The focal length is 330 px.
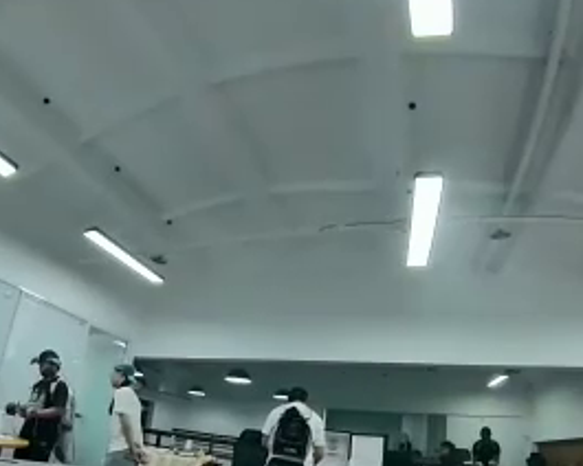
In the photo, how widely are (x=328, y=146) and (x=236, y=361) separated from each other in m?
3.036

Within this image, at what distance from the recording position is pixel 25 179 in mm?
3482

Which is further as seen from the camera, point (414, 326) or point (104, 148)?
point (414, 326)

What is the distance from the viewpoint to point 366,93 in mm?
2784

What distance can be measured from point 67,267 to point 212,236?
6.747 ft

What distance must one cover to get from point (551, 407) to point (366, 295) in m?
4.236

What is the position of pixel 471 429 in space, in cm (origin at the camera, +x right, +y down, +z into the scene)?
(333.7, 321.6, 485.2)

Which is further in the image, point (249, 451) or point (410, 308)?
point (410, 308)

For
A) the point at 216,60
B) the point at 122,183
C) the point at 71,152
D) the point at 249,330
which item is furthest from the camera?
the point at 249,330

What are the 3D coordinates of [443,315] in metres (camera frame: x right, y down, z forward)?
(1.936, 0.943, 3.992)

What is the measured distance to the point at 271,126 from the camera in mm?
3159

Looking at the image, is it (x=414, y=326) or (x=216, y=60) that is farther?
(x=414, y=326)

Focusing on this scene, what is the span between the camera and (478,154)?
9.987ft

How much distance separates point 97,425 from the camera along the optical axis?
12.720 feet

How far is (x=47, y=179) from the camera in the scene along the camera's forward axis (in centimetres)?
350.3

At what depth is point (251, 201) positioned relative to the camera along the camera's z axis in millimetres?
4024

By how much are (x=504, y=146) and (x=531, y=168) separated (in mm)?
350

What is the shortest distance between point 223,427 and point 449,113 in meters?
5.473

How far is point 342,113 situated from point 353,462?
310.0 centimetres

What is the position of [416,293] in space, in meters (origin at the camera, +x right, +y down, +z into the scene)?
(1.643, 0.720, 4.237)

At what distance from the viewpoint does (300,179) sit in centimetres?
368.6

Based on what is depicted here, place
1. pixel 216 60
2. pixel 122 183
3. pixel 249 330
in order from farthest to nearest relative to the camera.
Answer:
pixel 249 330
pixel 122 183
pixel 216 60

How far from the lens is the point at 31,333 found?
3.179 metres
